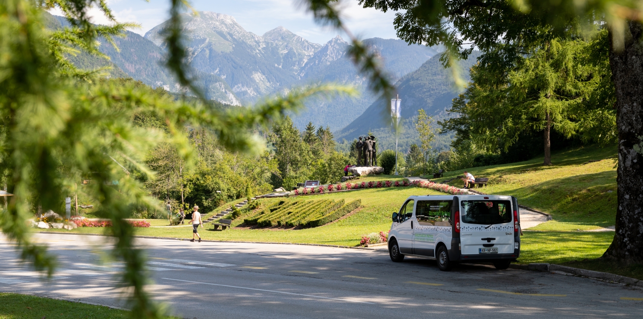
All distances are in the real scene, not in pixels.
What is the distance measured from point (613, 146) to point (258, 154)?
4515 centimetres

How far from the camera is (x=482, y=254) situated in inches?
538

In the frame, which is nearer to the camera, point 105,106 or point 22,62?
point 22,62

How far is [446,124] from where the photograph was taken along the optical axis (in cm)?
5972

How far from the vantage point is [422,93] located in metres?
2.38

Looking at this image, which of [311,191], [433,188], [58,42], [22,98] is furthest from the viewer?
[311,191]

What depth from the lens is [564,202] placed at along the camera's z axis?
92.5ft

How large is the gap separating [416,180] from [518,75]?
36.3 ft

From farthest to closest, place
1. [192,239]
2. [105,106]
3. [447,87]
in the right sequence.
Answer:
[192,239] > [447,87] > [105,106]

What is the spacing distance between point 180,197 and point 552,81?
4198 centimetres

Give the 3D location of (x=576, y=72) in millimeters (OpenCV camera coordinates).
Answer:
(19311, -6630, 37812)

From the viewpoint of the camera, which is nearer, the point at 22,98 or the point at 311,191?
the point at 22,98

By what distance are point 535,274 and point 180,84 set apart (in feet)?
45.8

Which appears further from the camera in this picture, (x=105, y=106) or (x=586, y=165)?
(x=586, y=165)

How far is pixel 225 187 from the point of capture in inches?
2117

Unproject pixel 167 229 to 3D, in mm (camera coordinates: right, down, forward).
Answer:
(-11029, 5005, 35656)

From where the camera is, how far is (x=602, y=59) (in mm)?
18297

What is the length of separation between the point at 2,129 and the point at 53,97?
46 cm

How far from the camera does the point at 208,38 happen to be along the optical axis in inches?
52.3

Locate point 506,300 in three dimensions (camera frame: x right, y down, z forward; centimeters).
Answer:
(368, 281, 994)

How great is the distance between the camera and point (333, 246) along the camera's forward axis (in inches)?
823

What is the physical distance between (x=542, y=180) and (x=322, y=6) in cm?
3611

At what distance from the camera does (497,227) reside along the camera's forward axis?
45.5 feet
